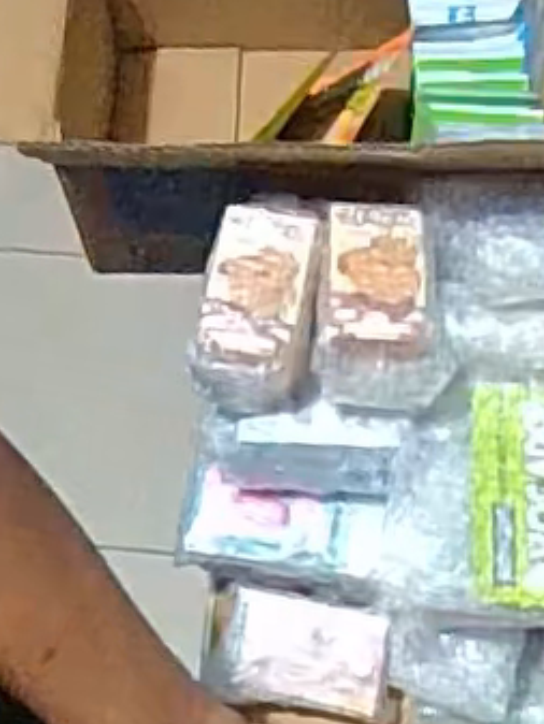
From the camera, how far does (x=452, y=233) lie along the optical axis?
1.974 ft

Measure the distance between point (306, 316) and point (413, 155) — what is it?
3.63 inches

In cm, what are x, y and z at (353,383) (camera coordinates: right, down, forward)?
(3.9, 1.0, 57.9)

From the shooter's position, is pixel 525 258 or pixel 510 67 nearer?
pixel 525 258

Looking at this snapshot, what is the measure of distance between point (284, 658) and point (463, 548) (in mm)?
130

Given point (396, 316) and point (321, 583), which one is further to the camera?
point (321, 583)

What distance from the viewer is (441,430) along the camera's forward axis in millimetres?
594

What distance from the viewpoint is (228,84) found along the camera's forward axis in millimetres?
844

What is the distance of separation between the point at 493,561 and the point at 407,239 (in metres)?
0.160

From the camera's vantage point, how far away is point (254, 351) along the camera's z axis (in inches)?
22.19

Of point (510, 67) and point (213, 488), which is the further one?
point (510, 67)

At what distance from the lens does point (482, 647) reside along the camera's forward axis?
1.917ft

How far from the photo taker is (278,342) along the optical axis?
56.3cm

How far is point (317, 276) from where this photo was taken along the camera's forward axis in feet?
1.900

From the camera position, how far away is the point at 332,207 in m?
0.593

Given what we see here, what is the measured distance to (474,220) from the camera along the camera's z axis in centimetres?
60.4

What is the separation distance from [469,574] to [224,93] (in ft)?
1.426

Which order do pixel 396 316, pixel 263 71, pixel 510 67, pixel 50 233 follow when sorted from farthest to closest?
pixel 50 233, pixel 263 71, pixel 510 67, pixel 396 316

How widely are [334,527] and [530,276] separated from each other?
16.6cm

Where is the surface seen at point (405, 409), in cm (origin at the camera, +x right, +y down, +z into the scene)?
(6.6, 2.3, 59.6)

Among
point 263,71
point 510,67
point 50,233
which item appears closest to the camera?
point 510,67

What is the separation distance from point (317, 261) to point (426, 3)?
0.801 feet

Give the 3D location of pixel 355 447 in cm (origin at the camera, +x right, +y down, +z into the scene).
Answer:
(4.1, 4.2, 59.4)
